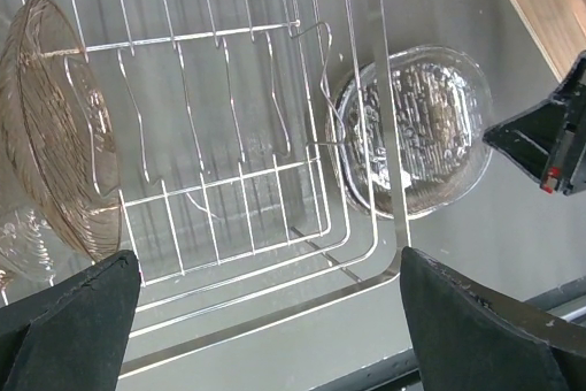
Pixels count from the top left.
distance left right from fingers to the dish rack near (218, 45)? 4.0 centimeters left
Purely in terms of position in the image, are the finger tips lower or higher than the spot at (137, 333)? higher
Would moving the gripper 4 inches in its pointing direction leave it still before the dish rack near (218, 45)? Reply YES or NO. YES
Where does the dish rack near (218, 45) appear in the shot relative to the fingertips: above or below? above
